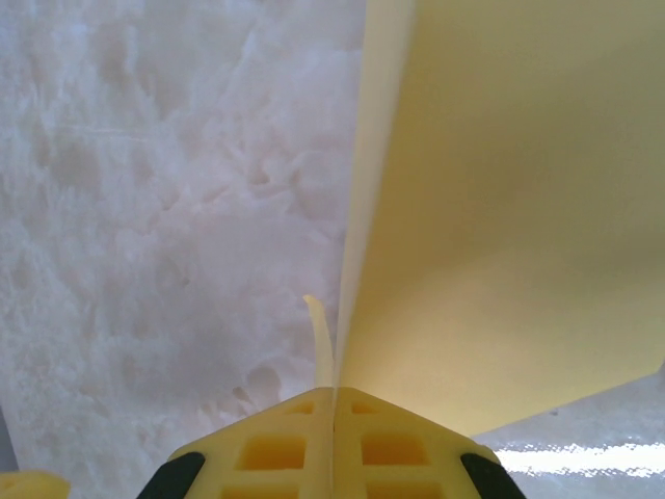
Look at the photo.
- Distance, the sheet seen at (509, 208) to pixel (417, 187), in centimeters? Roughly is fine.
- 3 centimeters.
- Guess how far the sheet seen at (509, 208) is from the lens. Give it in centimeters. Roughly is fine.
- 12 centimeters.
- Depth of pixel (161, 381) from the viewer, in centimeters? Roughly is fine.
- 27 centimeters.
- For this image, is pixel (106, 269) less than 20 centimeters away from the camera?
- No.
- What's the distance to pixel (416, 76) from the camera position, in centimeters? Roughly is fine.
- 13 centimeters.
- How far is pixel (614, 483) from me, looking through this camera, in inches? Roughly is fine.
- 5 inches.
